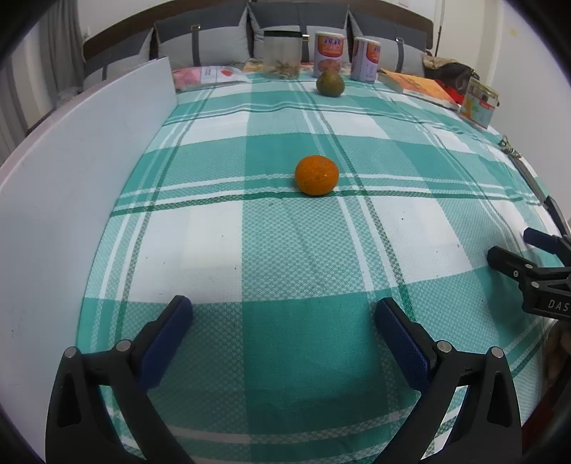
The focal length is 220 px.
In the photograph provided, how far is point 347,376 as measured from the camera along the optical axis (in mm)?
88

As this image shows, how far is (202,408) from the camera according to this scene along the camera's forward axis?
0.077 metres

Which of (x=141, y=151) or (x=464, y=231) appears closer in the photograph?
(x=464, y=231)

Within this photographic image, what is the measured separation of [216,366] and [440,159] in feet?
0.985

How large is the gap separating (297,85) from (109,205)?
372 millimetres

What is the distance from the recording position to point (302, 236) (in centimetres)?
13.9

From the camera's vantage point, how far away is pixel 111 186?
153mm

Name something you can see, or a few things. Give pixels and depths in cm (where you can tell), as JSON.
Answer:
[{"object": "white board wall", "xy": [71, 200]}, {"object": "green round fruit", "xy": [330, 83], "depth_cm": 29.1}, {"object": "orange fruit", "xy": [317, 175], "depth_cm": 14.6}, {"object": "clear jar", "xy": [282, 54]}]

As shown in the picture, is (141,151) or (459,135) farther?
(459,135)

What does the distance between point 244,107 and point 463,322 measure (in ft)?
1.129

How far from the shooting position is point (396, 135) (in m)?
0.236

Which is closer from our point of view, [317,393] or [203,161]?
[317,393]

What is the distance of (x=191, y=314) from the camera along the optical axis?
0.106 metres

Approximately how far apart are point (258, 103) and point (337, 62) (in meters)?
0.252

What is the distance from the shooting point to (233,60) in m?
0.895

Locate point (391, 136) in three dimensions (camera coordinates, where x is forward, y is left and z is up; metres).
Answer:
(0.231, -0.135, 0.125)

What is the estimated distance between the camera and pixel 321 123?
23.9 centimetres

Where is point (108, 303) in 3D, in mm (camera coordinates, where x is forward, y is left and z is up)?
(107, 115, -44)
